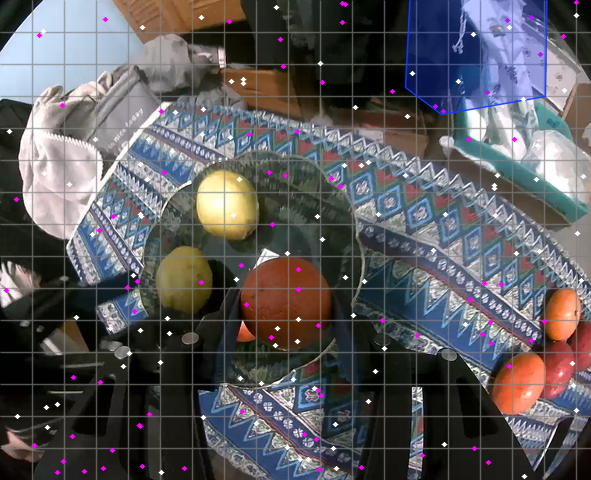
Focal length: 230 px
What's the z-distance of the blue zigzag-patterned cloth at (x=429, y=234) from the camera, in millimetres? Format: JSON {"answer_mm": 204}
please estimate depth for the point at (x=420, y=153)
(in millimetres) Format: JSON {"answer_mm": 523}
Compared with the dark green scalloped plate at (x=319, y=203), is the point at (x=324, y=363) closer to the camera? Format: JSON {"answer": true}
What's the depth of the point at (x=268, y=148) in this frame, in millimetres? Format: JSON {"answer_mm": 291}
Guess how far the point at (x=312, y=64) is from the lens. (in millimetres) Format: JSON {"answer_mm": 439}
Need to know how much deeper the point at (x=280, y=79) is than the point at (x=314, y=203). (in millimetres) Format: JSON {"answer_mm": 349}
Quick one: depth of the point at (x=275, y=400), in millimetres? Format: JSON {"answer_mm": 192}
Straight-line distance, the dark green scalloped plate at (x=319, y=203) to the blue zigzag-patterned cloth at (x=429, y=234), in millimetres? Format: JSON {"answer_mm": 123}
